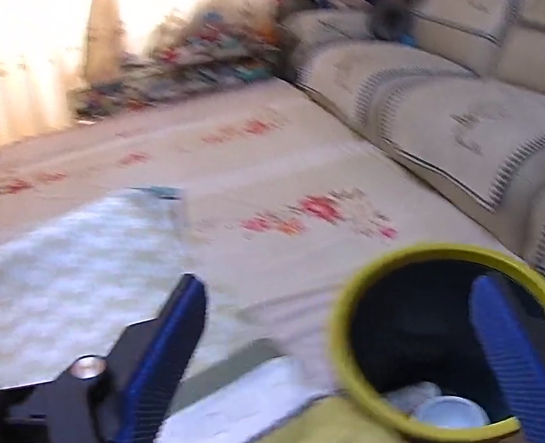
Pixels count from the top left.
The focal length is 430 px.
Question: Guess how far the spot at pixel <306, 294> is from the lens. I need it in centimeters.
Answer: Measured from the camera, the spot at pixel <306, 294> is 103.6 cm away.

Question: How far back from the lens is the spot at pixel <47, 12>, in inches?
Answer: In this image, the depth of the spot at pixel <47, 12> is roughly 83.4 in.

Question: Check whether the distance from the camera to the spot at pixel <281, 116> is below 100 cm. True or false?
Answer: false

